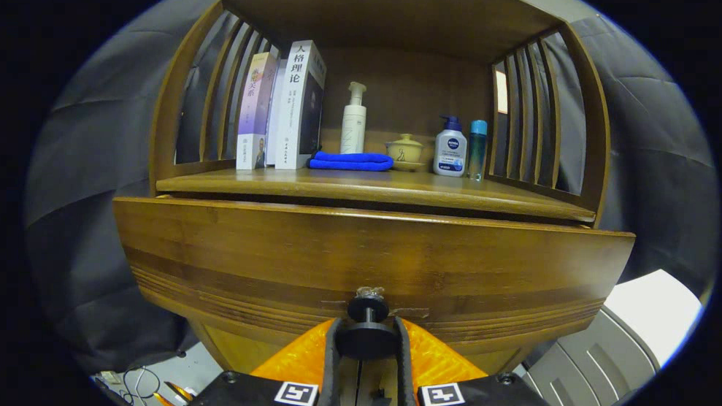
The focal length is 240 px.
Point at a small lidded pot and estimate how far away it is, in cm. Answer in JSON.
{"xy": [406, 150], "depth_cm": 42.3}
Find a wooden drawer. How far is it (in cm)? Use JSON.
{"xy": [369, 255], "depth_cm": 14.0}
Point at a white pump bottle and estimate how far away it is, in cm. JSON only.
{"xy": [354, 119], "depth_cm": 39.8}
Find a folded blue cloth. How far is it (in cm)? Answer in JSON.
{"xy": [350, 161], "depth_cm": 36.7}
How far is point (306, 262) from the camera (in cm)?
14.2
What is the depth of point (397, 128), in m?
0.50
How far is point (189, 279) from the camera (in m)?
0.15
